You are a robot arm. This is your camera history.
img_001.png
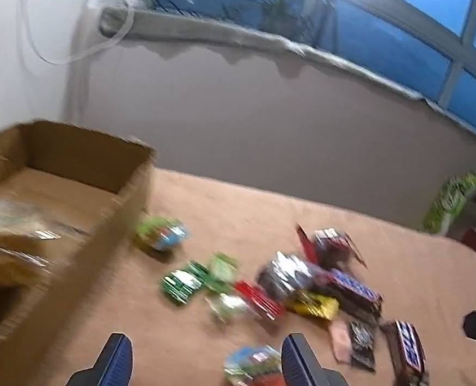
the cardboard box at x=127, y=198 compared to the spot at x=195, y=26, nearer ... cardboard box at x=127, y=198
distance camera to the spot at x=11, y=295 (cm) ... 18.8
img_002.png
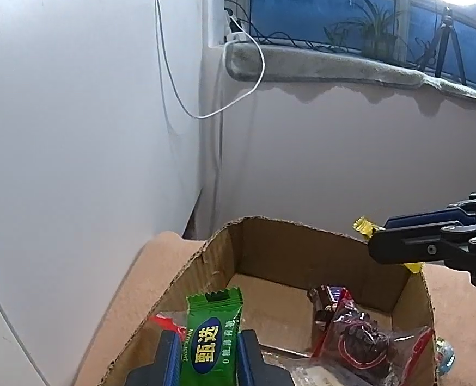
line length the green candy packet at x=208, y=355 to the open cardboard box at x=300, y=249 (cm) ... 18.6
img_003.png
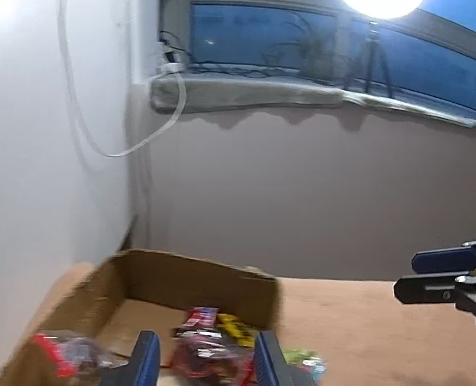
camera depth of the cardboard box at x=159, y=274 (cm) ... 31.9
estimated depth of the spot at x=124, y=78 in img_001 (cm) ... 73.0
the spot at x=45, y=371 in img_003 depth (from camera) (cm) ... 20.1
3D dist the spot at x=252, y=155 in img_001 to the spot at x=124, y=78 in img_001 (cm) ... 36.7
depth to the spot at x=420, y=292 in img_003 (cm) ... 18.4
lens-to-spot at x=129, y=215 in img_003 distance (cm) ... 73.6
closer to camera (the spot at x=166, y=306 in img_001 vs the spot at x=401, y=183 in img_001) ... spot at x=166, y=306 in img_001
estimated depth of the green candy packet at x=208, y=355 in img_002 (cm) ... 10.9
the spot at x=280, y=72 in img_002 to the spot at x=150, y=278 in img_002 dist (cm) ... 50.6
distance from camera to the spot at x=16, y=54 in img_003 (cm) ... 26.8
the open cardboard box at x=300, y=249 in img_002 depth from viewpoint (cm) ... 28.3
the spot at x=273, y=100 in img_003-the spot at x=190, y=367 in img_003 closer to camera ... spot at x=190, y=367 in img_003
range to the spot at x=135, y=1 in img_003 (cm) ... 63.7
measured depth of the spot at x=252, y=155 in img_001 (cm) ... 85.6
